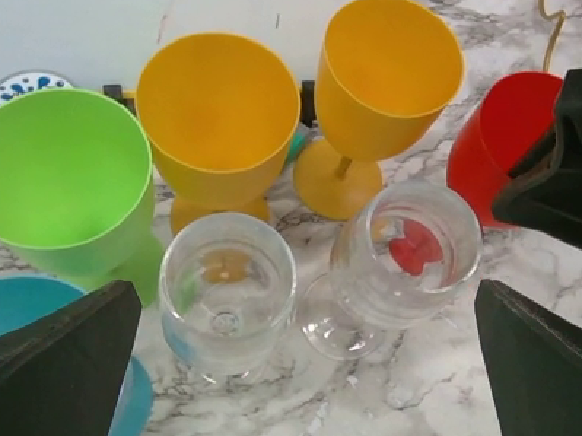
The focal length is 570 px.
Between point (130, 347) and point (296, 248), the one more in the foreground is point (130, 347).
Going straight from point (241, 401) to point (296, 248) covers 121 mm.
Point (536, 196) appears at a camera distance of 267 mm.
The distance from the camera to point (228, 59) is 323 mm.
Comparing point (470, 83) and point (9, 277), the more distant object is point (470, 83).
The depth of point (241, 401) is 400 mm.
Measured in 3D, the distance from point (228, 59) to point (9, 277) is 160 mm.
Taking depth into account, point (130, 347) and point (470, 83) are 465 mm apart.
